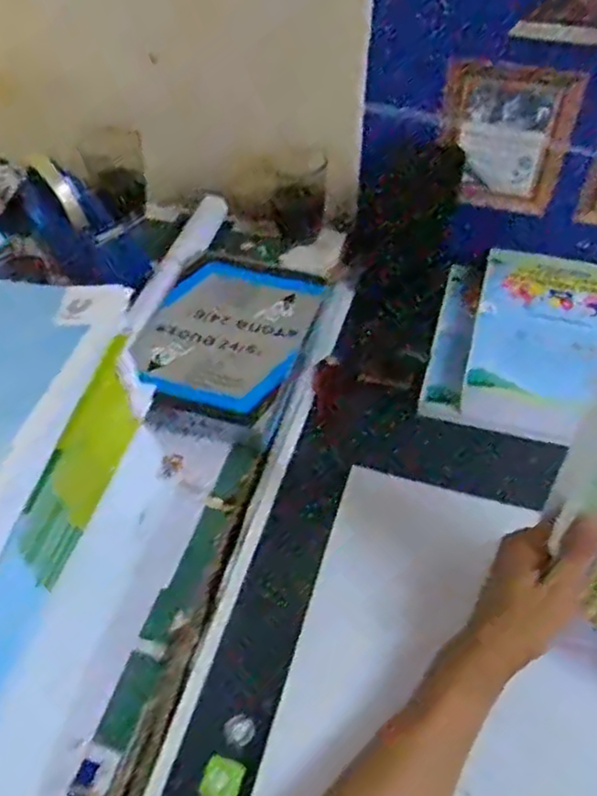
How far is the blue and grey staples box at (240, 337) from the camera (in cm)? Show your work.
Opposite edges: (256, 265), (194, 405)
Real size ≈ 14.0 cm
Size in pixels = √((256 - 194)² + (405 - 265)²) = 153 px
Focal length ≈ 700 px
Depth = focal length · real size / size in pixels = 700 · 14.0 / 153 = 64.1 cm
